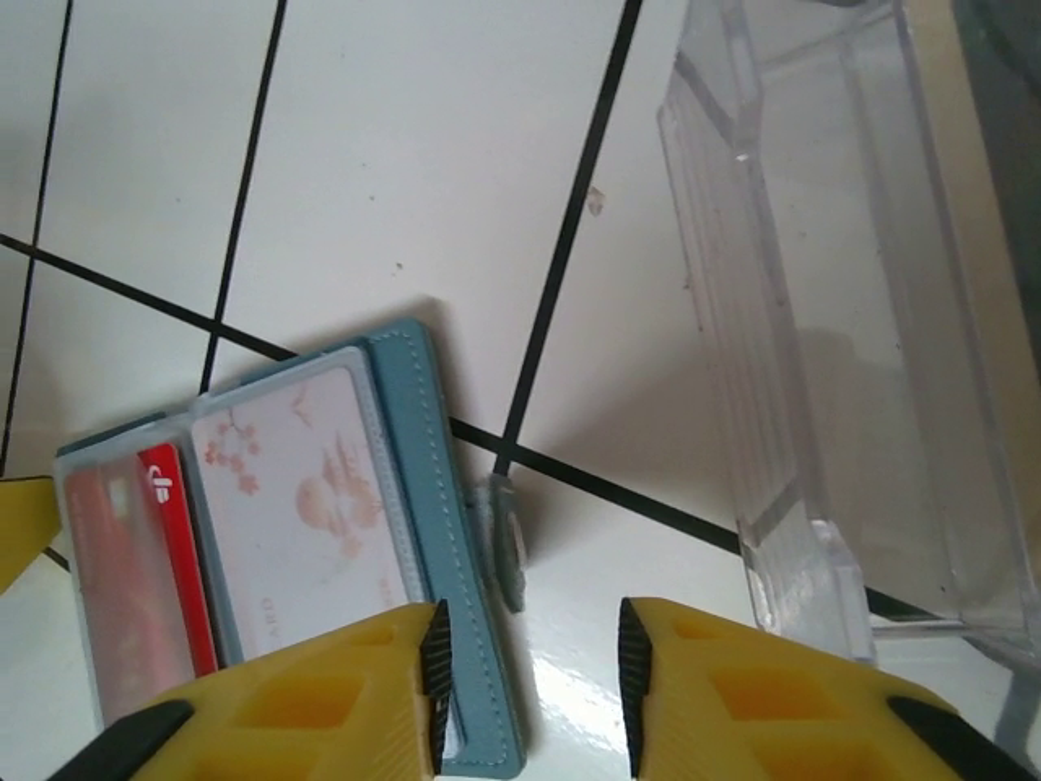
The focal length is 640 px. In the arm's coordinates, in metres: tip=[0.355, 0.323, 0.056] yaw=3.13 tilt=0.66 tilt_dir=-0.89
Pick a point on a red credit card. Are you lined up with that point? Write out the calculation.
Red credit card: pixel (174, 562)
Where the gripper would land if lowered vertically: (627, 569)
Gap right in the picture ≈ -0.124 m
Gap up in the picture ≈ -0.006 m
Picture right, in the arm's axes = (cos(yaw), sin(yaw)) = (cos(3.13), sin(3.13)) = (-1.000, 0.012)
Picture up, in the arm's axes = (-sin(yaw), cos(yaw)) = (-0.012, -1.000)
Move = gap right × picture right + gap up × picture up = -0.124 × (-1.000, 0.012) + (-0.006) × (-0.012, -1.000) = (0.124, 0.005) m
Goal = tip + move = (0.355, 0.323) + (0.124, 0.005) = (0.479, 0.328) m
Length of the move = √(0.124² + 0.005²) = 0.124 m
Lined up (within 0.02 m)? 0.124 ≥ 0.02, so no
